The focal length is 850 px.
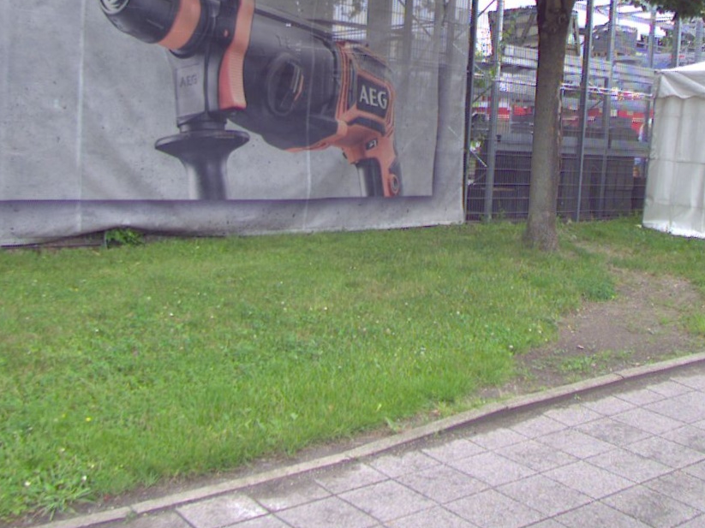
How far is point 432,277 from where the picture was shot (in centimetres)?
725

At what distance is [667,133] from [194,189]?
7113mm

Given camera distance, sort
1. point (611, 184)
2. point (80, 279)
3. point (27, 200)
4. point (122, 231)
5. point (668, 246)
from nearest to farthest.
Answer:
point (80, 279) < point (27, 200) < point (122, 231) < point (668, 246) < point (611, 184)

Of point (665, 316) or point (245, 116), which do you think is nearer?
point (665, 316)

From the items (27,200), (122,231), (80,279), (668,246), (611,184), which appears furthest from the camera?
(611,184)

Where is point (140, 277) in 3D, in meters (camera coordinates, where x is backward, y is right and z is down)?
(-6.76, -1.68, 0.10)

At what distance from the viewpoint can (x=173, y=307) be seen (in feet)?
19.4

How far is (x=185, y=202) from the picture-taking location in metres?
8.83

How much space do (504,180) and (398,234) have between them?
9.30 feet

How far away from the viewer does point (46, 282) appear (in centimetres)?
639

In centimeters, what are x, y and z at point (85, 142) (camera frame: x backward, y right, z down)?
(-815, -258, -113)

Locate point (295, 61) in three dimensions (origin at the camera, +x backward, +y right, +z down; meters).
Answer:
(-9.46, -0.64, -2.21)

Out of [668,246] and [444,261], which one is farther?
[668,246]

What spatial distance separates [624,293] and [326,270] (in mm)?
2656

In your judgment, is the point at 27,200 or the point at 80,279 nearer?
the point at 80,279

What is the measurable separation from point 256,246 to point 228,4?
2.52m

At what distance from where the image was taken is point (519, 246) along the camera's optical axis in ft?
29.5

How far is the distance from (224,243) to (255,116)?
1.55 metres

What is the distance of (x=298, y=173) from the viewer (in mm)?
9691

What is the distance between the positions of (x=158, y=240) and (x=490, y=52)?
5.46m

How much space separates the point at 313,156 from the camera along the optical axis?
981cm

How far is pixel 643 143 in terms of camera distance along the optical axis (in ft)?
47.6

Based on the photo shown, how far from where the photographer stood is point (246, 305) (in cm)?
602
